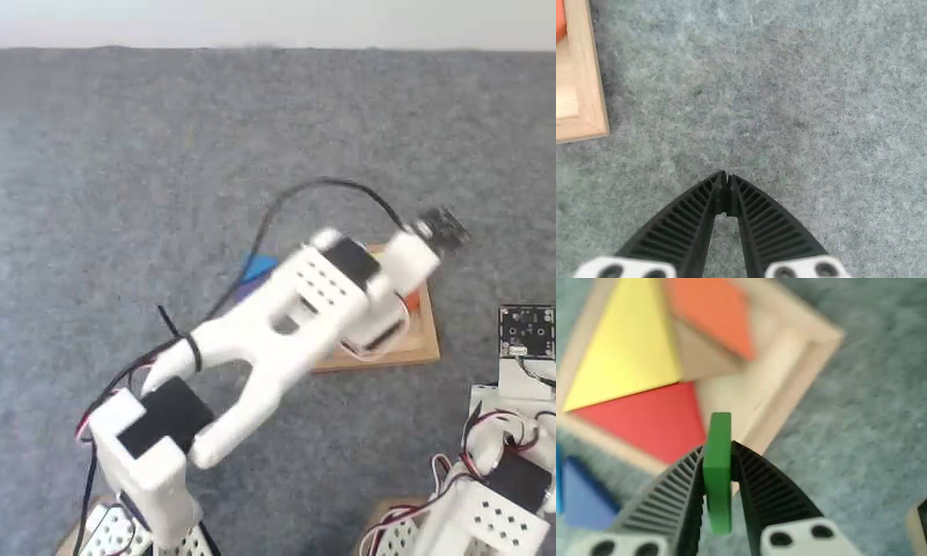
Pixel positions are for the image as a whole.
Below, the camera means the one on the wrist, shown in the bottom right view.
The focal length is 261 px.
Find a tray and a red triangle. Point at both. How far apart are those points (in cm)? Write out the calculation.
Tray: pixel (818, 331), depth ≈ 13.5 cm
Red triangle: pixel (643, 417), depth ≈ 14.7 cm
Gap across the image ≈ 10.4 cm
Depth gap = 14.7 - 13.5 = 1.2 cm
Total distance = sqrt(gap across the image^2 + depth gap^2) = sqrt(10.4^2 + 1.2^2) = 10.5 cm
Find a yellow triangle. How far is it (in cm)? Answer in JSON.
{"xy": [626, 353], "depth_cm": 13.7}
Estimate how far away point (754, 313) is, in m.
0.139
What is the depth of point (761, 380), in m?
0.150
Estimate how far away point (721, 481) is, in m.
0.098
